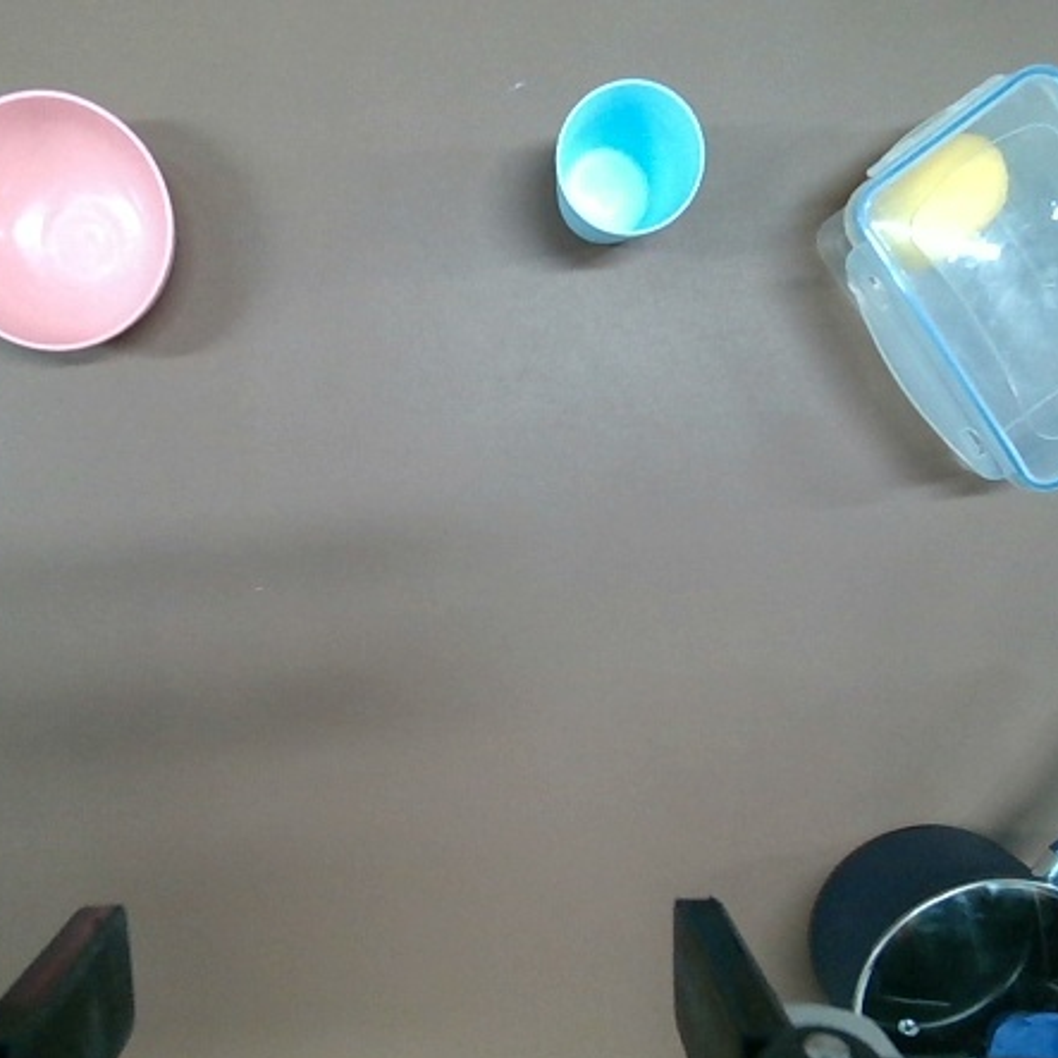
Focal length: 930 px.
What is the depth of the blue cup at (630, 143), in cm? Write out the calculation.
True span ≈ 8.6 cm
Opposite edges: (630, 80), (630, 237)
Apparent span = 237 - 80 = 157 px
Depth = focal length · true span / apparent span = 930 · 8.6 / 157 = 50.9 cm
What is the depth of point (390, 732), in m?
0.599
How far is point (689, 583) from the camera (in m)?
0.585
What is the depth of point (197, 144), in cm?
53.4
